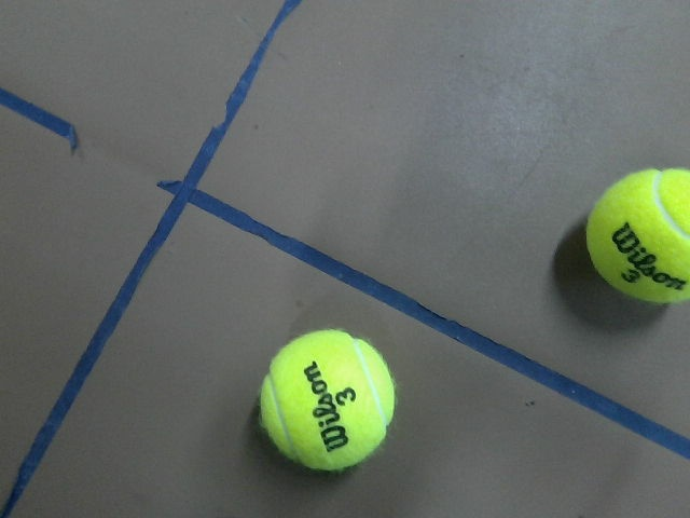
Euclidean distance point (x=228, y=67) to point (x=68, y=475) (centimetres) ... 27.4
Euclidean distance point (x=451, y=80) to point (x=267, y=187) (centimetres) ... 13.4
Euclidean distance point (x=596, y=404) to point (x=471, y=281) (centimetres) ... 9.7
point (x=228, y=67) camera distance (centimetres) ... 32.9
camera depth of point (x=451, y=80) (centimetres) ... 31.5
